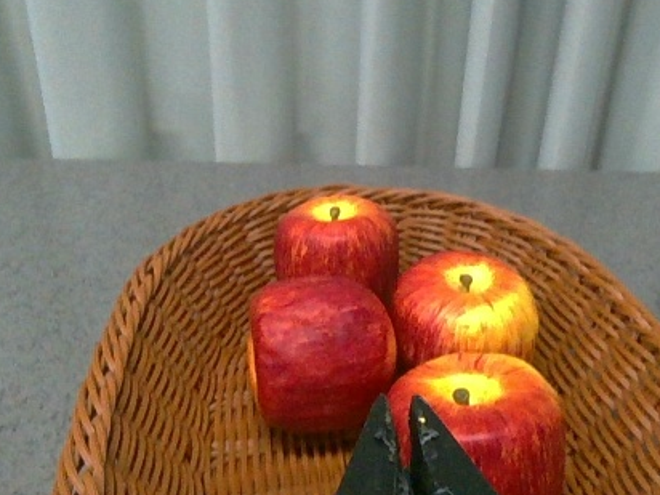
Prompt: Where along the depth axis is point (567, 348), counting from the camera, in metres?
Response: Roughly 0.314 metres from the viewpoint.

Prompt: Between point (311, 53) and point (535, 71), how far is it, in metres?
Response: I'd say 0.219 metres.

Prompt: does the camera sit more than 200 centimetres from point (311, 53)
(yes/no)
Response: no

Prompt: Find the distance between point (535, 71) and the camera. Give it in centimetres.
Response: 62.7 centimetres from the camera.

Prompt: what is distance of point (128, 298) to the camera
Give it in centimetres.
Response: 29.7 centimetres or so.

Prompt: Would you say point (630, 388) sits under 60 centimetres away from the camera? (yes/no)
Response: yes

